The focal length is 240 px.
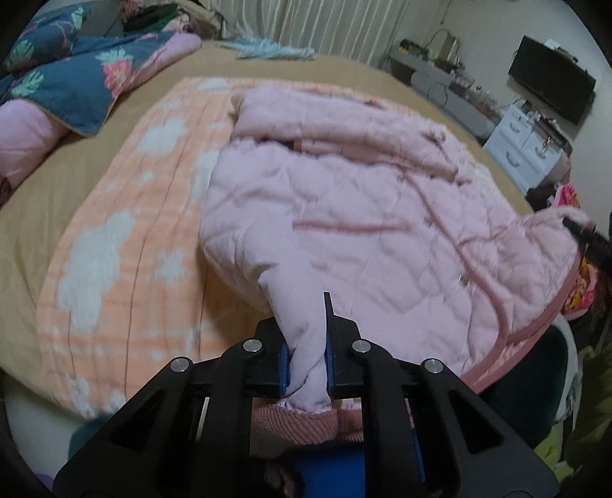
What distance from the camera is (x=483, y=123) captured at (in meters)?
1.182

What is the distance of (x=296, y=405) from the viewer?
0.064m

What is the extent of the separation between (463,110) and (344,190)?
1.889 metres

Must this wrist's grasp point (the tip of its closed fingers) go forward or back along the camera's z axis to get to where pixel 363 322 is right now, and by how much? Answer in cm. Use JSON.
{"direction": "forward", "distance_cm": 4.8}

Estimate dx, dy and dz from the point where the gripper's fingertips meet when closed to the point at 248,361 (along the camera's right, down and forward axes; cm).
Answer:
(-1.8, 0.3, -6.2)

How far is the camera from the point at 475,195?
15.61 inches

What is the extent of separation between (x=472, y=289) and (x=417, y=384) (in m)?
0.236

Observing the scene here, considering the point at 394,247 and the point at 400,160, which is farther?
the point at 400,160

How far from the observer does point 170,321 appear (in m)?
0.165

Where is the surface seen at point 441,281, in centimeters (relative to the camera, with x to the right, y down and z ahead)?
(14.6, 4.0, 22.1)

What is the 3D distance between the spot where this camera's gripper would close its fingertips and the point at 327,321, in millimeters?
40

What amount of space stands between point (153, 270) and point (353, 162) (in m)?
0.303

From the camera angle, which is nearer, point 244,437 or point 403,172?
point 244,437

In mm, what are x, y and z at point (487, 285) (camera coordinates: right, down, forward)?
(231, 52, 232)

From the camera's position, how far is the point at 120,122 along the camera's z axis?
35.7cm

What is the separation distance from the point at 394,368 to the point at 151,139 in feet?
1.523

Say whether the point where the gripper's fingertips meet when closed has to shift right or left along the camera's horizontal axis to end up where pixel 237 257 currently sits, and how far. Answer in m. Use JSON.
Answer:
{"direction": "left", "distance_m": 0.038}

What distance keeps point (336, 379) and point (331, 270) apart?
0.457 feet

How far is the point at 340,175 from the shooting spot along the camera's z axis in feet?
0.995

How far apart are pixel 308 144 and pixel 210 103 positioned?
1.007 feet

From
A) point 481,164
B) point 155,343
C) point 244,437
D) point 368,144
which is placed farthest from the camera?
point 481,164

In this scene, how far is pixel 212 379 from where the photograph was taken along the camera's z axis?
0.207ft

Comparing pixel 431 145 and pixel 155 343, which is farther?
pixel 431 145

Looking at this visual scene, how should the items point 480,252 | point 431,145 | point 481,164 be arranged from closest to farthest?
point 480,252, point 431,145, point 481,164

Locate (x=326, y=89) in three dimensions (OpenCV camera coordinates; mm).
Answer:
(63, -467, 603)

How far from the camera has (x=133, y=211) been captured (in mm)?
225

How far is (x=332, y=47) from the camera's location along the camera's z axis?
1.971m
